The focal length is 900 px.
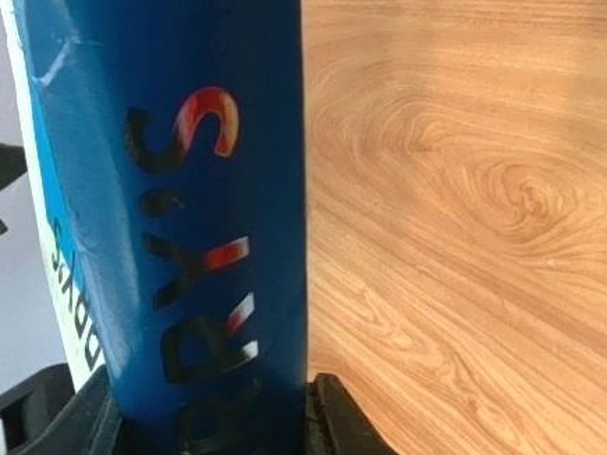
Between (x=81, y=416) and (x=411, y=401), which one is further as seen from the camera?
(x=411, y=401)

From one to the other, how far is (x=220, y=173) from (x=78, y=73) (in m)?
0.018

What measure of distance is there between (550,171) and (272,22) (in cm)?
27.0

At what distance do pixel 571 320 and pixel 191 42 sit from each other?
0.890ft

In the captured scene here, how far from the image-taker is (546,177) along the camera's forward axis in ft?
1.133

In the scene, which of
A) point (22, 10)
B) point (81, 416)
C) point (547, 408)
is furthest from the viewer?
point (547, 408)

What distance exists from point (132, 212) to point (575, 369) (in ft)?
0.871

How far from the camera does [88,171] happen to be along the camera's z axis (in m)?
0.096

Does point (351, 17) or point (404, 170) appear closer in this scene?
point (404, 170)

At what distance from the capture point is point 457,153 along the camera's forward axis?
39.7 centimetres

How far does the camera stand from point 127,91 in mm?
89

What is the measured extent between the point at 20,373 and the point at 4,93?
29.9 cm

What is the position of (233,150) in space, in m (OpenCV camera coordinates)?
(-0.008, -0.008, 0.096)

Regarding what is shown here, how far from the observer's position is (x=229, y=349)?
0.361 feet

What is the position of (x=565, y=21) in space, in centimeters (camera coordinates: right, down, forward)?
(9.3, -7.4, 33.7)

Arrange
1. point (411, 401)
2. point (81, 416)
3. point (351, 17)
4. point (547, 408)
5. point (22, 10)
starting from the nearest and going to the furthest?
point (22, 10) < point (81, 416) < point (547, 408) < point (411, 401) < point (351, 17)

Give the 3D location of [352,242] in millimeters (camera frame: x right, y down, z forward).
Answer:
(25, 9, 481)

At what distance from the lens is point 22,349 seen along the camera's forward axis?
922mm

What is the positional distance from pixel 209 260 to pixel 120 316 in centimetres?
1.4

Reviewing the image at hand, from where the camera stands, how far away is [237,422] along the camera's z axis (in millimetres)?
116

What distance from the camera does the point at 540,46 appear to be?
0.349 metres

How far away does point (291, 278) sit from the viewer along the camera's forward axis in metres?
0.109

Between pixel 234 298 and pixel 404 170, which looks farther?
pixel 404 170
